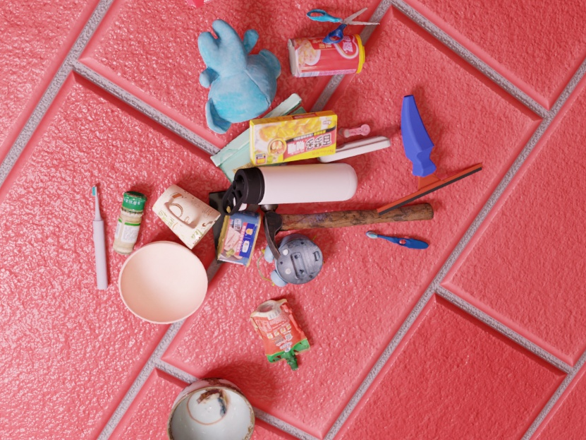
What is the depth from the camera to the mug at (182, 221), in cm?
110.9
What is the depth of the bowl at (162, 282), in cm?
115.1
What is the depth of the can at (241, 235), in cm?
115.5
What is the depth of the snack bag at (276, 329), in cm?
124.2
